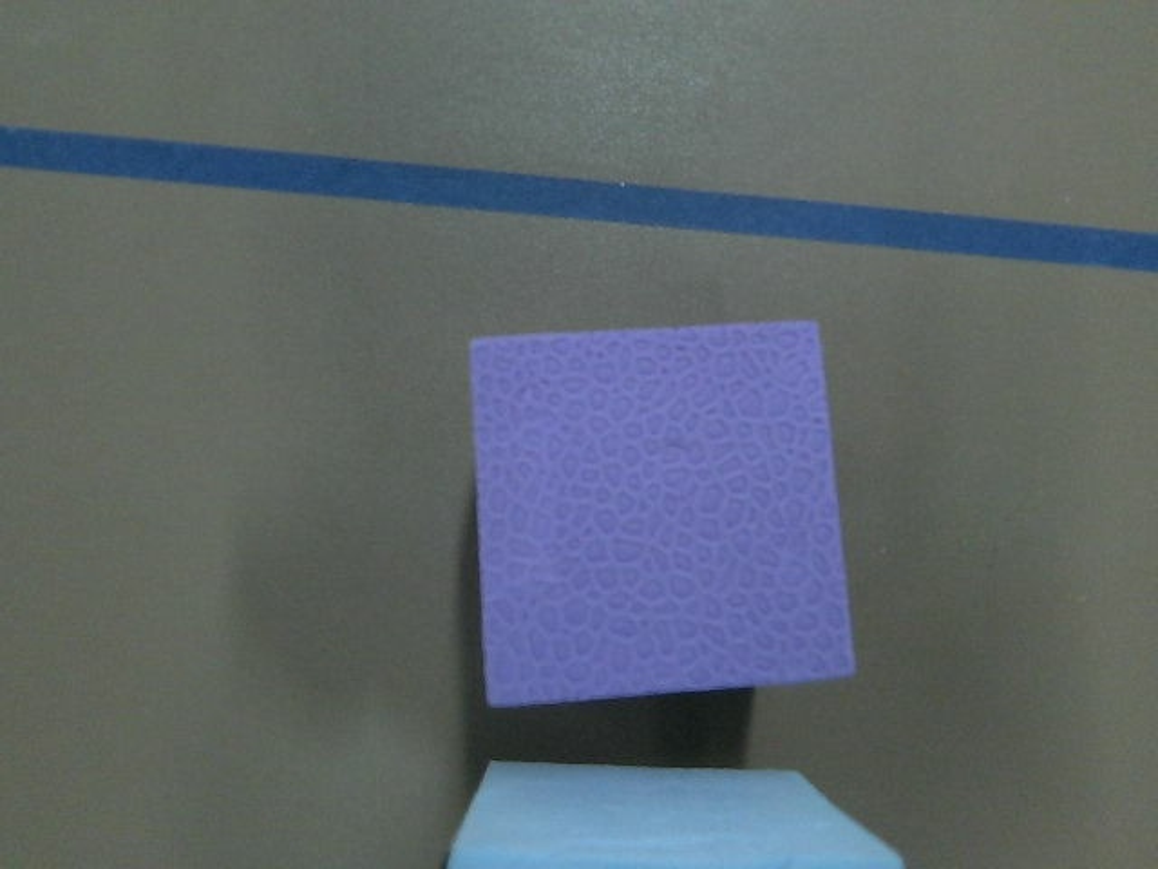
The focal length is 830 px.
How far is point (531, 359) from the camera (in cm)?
14.1
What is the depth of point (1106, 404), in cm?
20.7
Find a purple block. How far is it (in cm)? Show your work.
Pixel: (661, 553)
Edges: (641, 330), (671, 689)
Span in the image = √((671 − 641)² + (689 − 330)²) = 360 px
Real span ≈ 6.0 cm
Depth = focal length × real span / span in the image = 830 × 6.0 / 360 = 13.8 cm
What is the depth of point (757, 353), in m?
0.143
